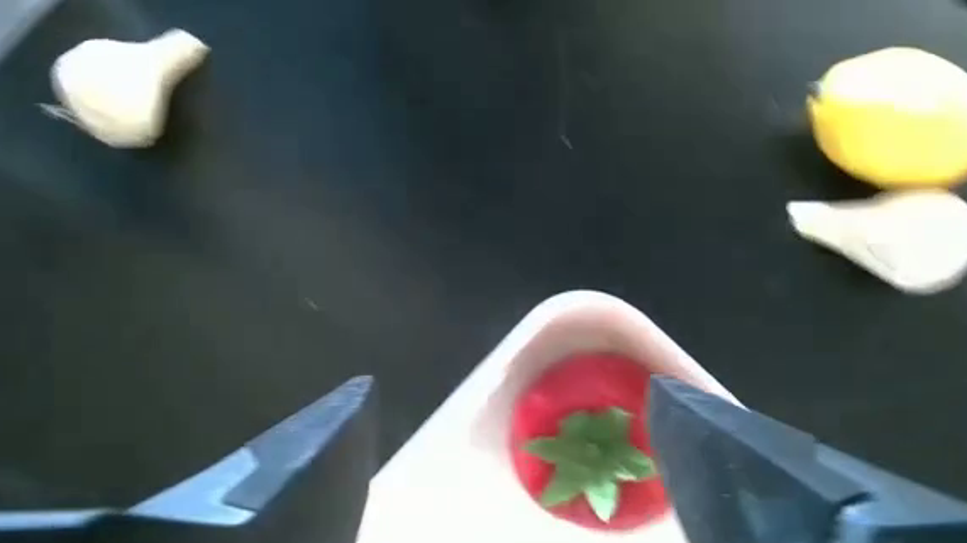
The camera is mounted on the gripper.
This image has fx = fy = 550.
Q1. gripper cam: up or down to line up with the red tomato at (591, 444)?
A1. down

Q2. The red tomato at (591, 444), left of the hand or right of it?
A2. right

